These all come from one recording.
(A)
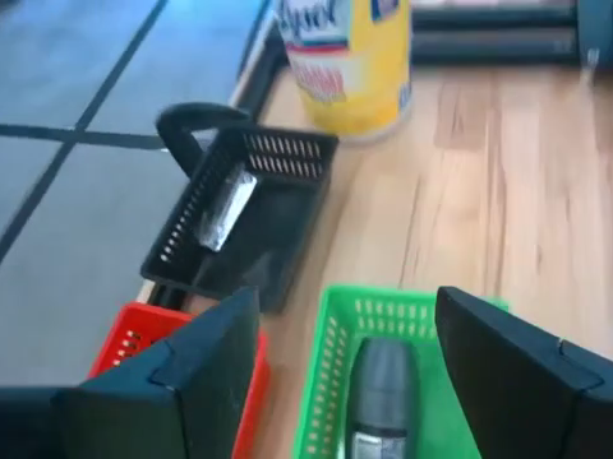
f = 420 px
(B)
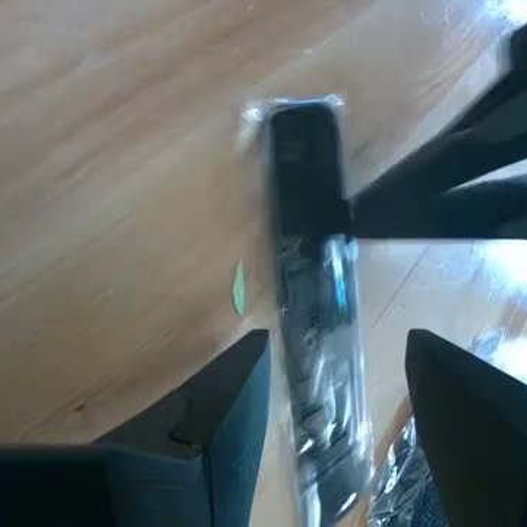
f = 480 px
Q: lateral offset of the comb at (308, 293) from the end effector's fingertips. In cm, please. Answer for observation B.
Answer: Left by 0.9 centimetres.
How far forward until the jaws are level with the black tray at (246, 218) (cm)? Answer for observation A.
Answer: Around 26.0 centimetres.
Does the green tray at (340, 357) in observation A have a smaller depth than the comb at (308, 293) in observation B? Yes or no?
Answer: No.
